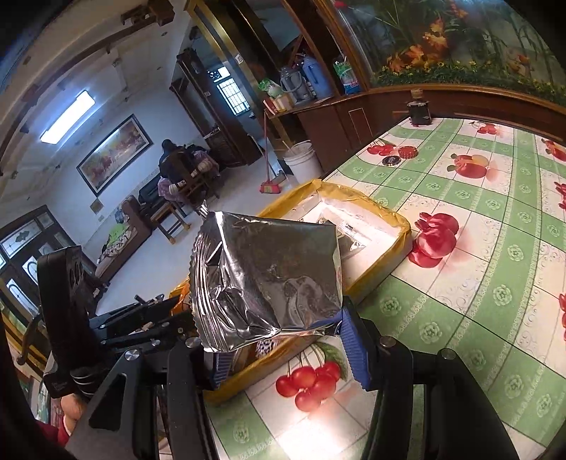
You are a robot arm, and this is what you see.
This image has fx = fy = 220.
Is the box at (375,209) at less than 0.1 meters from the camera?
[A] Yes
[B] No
[B]
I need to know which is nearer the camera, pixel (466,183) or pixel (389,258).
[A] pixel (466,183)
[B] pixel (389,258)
[B]
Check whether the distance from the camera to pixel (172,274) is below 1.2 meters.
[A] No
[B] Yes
[A]
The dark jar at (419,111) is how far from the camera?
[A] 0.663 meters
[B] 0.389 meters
[B]
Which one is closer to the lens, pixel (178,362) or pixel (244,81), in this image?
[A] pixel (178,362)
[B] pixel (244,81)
[A]
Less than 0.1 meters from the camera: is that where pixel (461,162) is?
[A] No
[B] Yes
[A]
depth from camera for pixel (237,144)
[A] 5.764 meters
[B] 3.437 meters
[B]
